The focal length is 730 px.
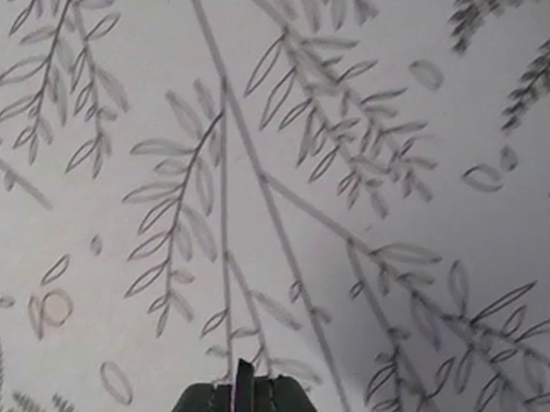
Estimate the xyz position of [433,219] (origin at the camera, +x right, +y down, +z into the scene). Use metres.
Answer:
(0.023, 0.002, 0.108)

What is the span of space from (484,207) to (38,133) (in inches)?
2.83

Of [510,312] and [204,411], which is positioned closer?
[204,411]

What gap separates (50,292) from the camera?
125 mm

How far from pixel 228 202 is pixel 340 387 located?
3.4 cm

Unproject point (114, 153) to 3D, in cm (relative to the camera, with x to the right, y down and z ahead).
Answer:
(-2.6, -0.9, 11.7)

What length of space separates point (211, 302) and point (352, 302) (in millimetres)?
23

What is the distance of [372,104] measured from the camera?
0.351ft

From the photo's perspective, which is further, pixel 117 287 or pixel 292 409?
pixel 117 287

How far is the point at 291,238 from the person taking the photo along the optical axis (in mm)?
113

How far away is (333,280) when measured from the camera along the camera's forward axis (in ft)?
0.371

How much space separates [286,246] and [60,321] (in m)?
0.043

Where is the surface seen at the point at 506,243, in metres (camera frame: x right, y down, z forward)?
(0.033, 0.005, 0.106)

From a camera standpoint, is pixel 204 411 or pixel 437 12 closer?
pixel 204 411

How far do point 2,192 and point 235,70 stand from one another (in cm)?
4.7

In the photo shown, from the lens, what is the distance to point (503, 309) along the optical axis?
108 millimetres

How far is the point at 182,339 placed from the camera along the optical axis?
120 mm

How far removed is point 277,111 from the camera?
0.362 ft

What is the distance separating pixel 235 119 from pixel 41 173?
35mm

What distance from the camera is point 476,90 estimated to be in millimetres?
104

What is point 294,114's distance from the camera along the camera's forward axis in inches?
4.32
